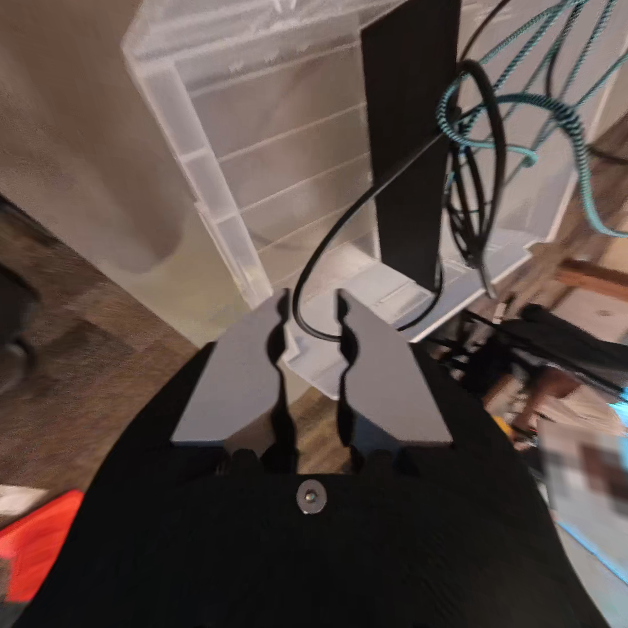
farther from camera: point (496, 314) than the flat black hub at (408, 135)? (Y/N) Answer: Y
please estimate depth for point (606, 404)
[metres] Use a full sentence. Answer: Point (606, 404) has a depth from the camera of 1.261 metres.
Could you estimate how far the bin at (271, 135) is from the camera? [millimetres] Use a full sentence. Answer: The distance from the camera to the bin at (271, 135) is 184 millimetres.
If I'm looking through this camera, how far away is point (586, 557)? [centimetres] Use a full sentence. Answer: The camera is separated from point (586, 557) by 438.0 centimetres.
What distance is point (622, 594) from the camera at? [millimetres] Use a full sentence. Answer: From where the picture was taken, point (622, 594) is about 4036 millimetres away.
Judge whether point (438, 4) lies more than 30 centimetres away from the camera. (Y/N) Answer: N
